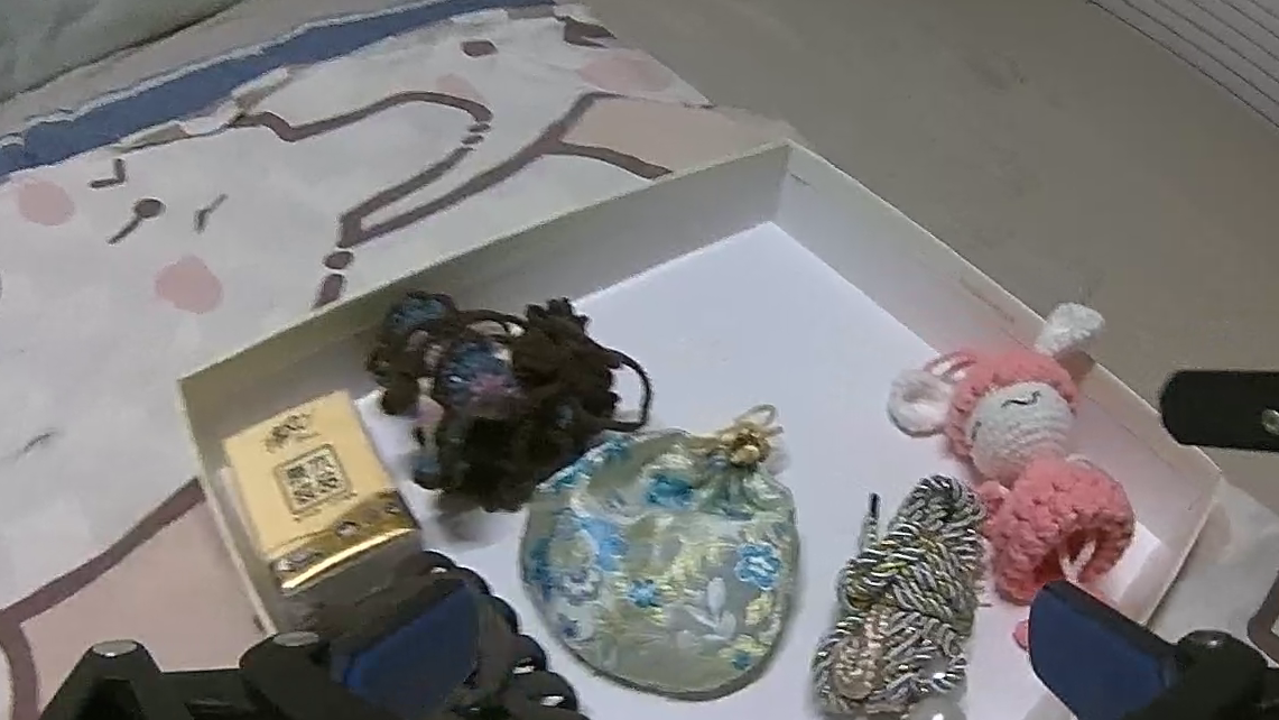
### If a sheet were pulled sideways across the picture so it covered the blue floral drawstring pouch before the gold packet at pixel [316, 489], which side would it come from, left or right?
right

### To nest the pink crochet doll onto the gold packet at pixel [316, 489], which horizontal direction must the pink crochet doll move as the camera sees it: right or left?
left

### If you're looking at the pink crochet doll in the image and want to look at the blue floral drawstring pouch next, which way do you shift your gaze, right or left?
left

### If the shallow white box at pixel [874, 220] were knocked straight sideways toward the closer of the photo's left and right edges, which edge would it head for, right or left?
right

